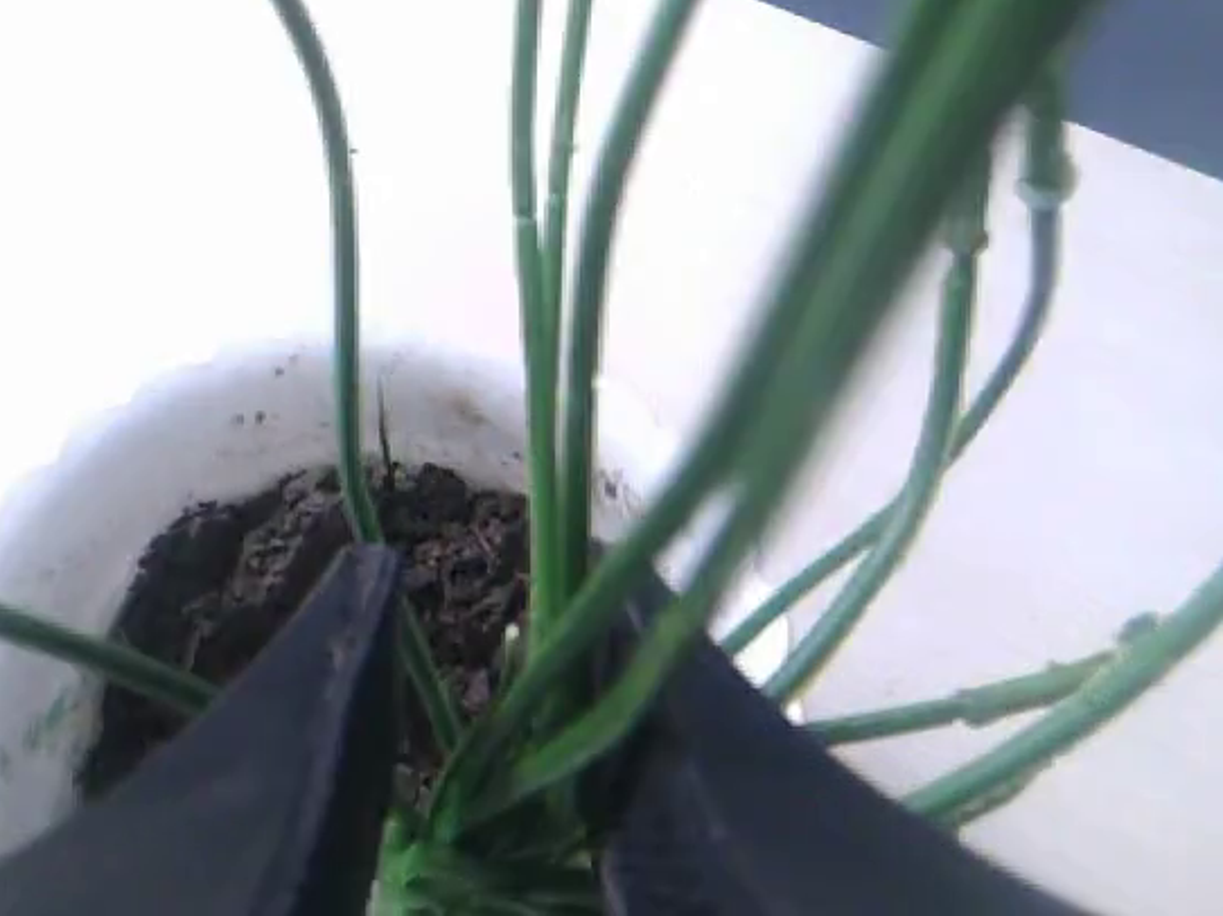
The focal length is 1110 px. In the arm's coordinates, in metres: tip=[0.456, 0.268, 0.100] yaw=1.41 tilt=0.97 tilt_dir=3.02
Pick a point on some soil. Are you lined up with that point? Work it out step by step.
Soil: pixel (251, 567)
Spot straight below the gripper: (511, 851)
Offset right in the picture: about -0.045 m
Offset up in the picture: about 0.034 m
Picture right, in the arm's axes = (cos(yaw), sin(yaw)) = (cos(1.41), sin(1.41)) = (0.160, 0.987)
Picture up, in the arm's axes = (-sin(yaw), cos(yaw)) = (-0.987, 0.160)
Move = offset right * picture right + offset up * picture up = -0.045 * (0.160, 0.987) + 0.034 * (-0.987, 0.160) = (-0.041, -0.039) m
Target = tip + move = (0.456, 0.268) + (-0.041, -0.039) = (0.415, 0.229) m
Length of the move = sqrt((-0.041)^2 + (-0.039)^2) = 0.057 m
Lined up (within 0.02 m)? 0.057 >= 0.02, so no
